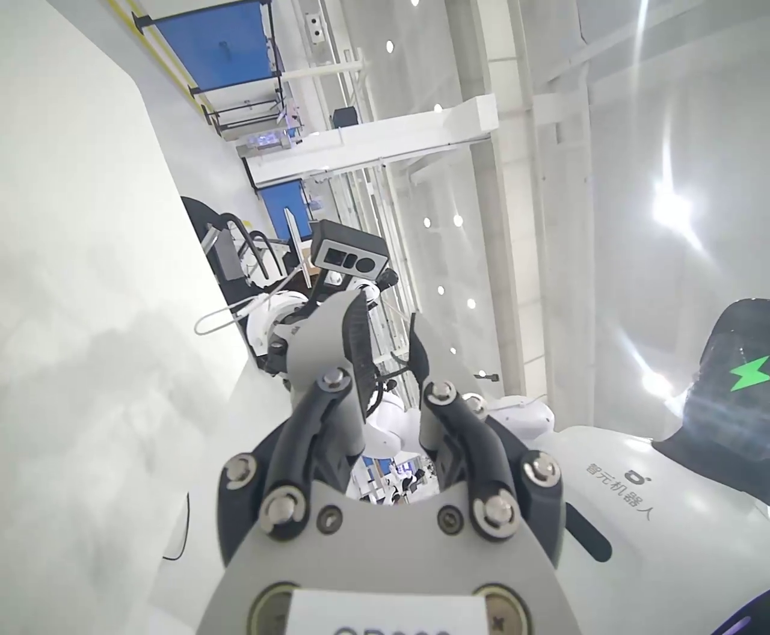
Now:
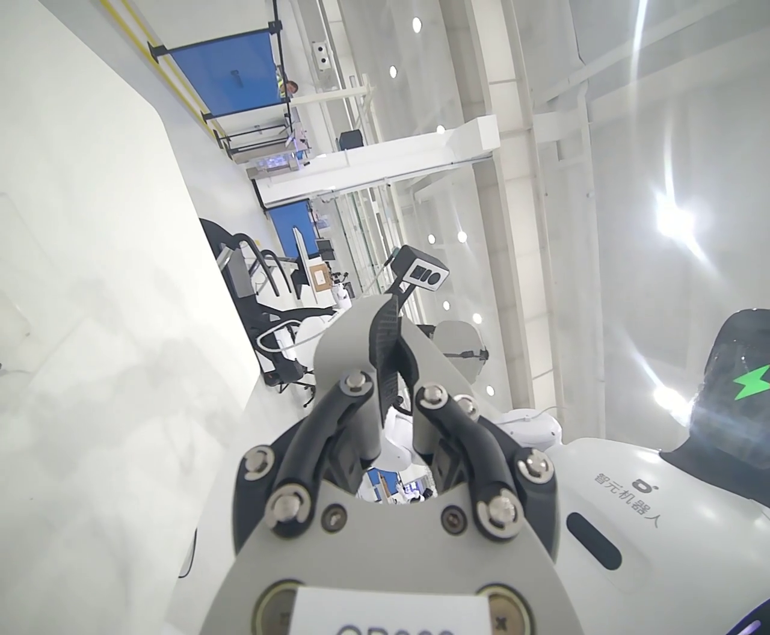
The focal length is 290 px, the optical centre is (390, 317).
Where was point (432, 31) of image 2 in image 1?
[431, 4]
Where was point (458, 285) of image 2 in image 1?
[453, 269]
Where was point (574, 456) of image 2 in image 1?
[566, 444]
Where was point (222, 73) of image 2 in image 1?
[210, 44]
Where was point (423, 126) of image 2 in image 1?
[421, 104]
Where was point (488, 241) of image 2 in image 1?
[484, 225]
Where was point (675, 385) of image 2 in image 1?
[663, 371]
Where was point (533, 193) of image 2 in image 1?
[530, 177]
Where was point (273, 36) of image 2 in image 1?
[264, 6]
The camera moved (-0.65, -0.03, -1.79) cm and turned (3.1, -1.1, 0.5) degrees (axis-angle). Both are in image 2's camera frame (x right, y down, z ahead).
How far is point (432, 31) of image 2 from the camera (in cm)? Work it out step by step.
In image 1: (431, 4)
Lens distortion: too large to triangulate
Depth ≈ 395.3 cm
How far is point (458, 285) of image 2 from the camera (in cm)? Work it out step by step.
In image 1: (453, 269)
Lens distortion: small
With the camera's turn undone = (453, 269) rotated by (-3.1, 1.1, -0.5) degrees = (458, 284)
Parallax in y = 284 - 285 = -1 px, too small to triangulate
Depth ≈ 558.4 cm
